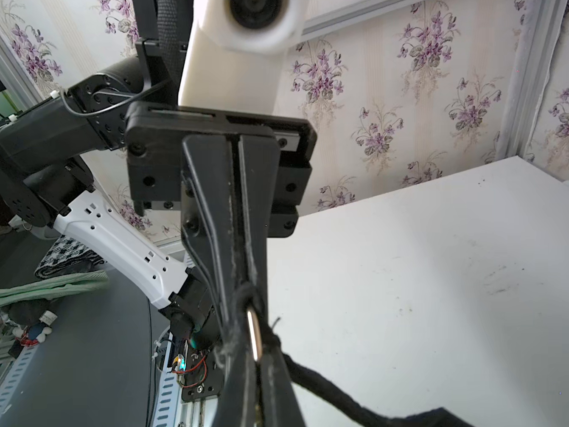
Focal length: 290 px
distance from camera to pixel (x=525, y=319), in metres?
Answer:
Pixel (x=525, y=319) sits about 0.467 m away.
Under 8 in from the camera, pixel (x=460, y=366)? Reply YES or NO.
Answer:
NO
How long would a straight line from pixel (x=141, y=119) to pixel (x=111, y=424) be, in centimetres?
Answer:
54.4 cm
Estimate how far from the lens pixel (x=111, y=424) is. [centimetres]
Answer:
About 45.7 cm.
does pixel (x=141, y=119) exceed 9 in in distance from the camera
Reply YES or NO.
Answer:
NO
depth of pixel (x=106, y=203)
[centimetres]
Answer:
It's roughly 38.7 cm from the lens.
